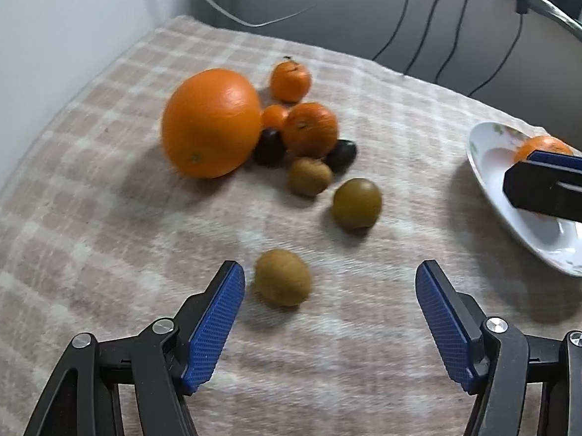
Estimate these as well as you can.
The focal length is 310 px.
Of the two objects, the small tan fruit seen at <283, 280> and the large orange seen at <212, 114>, the one with the shorter real length is the small tan fruit.
The vertical direction in the picture that takes the small tan fruit seen at <283, 280> to the large orange seen at <212, 114> is up.
The small tan fruit seen at <283, 280>, as compared with the white flowered plate seen at <569, 246>, is found further to the left in the image.
The horizontal direction the large orange seen at <212, 114> must move in the image to reach the white flowered plate seen at <569, 246> is right.
